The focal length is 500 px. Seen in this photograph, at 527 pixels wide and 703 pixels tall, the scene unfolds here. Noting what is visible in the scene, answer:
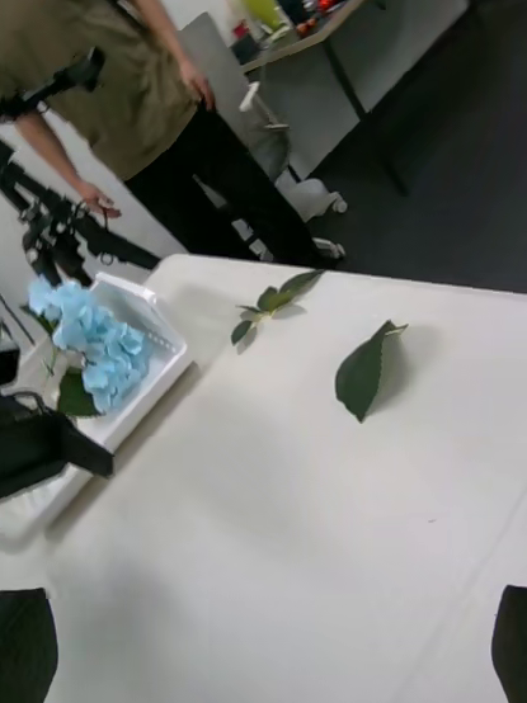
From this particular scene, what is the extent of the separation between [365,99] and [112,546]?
2824mm

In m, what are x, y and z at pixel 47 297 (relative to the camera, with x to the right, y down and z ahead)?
(-0.318, -0.080, 0.733)

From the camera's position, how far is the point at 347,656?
0.333 meters

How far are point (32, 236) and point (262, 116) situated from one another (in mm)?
1165

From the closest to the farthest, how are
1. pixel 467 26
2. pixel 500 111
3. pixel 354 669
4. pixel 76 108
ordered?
pixel 354 669, pixel 76 108, pixel 500 111, pixel 467 26

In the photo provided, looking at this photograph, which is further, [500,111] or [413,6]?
[413,6]

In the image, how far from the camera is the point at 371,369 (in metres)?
0.465

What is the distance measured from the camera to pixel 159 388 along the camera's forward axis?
664 millimetres

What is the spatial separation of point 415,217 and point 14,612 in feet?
6.743

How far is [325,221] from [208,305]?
1705mm

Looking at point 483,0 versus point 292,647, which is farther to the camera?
point 483,0

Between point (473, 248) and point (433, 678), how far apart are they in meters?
1.571

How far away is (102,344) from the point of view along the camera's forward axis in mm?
723

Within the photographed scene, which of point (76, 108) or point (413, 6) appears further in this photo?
point (413, 6)

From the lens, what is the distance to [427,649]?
1.012 feet

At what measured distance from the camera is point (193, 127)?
142.3 cm

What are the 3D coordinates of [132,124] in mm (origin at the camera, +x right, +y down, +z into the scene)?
(-363, -629, 1383)

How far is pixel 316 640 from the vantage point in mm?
353

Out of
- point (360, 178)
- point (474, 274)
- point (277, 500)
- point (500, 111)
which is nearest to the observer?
point (277, 500)

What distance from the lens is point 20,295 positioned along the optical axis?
2163 mm

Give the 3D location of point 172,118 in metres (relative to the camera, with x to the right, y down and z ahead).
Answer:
(-0.254, -0.649, 1.389)

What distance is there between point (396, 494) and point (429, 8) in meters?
3.251

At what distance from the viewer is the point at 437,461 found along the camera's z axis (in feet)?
1.277
